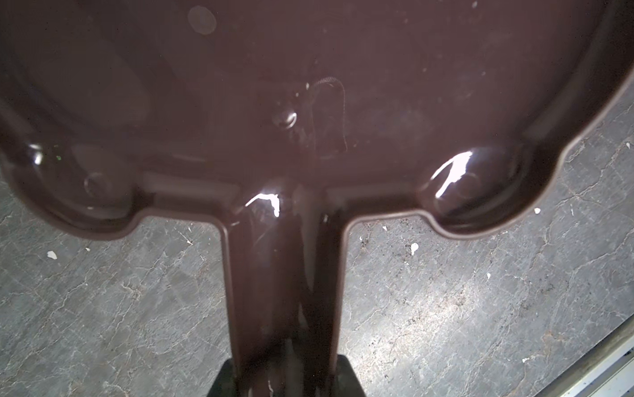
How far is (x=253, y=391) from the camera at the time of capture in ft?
0.23

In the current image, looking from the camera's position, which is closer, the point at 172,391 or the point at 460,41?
the point at 460,41

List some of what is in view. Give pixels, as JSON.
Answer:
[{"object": "brown dustpan", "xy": [274, 70]}]

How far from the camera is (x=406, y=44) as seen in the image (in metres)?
0.07

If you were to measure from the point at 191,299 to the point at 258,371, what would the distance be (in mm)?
252

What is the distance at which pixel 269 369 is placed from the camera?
0.246ft

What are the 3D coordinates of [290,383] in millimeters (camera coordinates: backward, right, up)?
(-75, -7, -44)

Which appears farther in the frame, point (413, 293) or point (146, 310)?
point (413, 293)

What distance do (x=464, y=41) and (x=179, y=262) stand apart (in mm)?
299

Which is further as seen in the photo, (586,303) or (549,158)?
(586,303)

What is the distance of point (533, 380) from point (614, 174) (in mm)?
259

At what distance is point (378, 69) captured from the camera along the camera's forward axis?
0.244ft

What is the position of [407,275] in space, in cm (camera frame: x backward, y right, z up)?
(-34.1, 9.8, -7.9)

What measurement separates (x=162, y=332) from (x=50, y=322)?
107mm

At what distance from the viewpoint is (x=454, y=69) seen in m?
0.08

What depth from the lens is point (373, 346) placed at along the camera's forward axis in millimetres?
321

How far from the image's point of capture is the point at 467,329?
0.34m

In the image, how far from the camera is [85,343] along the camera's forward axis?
26.6 centimetres
